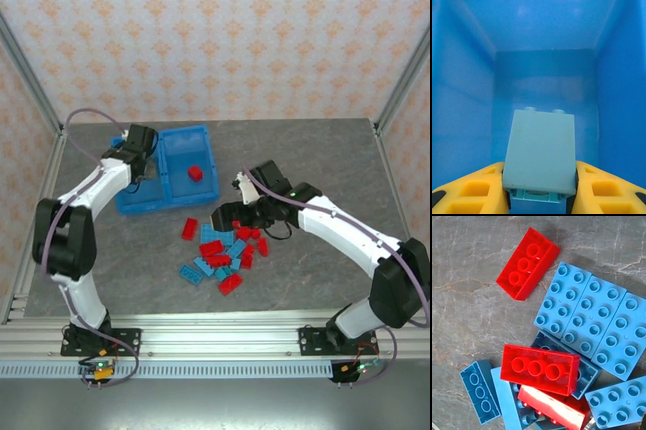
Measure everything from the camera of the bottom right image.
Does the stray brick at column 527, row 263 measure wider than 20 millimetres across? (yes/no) Yes
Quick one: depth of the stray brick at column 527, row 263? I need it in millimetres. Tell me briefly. The depth of the stray brick at column 527, row 263 is 242 millimetres.
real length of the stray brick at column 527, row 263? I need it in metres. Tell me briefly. The maximum extent of the stray brick at column 527, row 263 is roughly 0.064 metres.
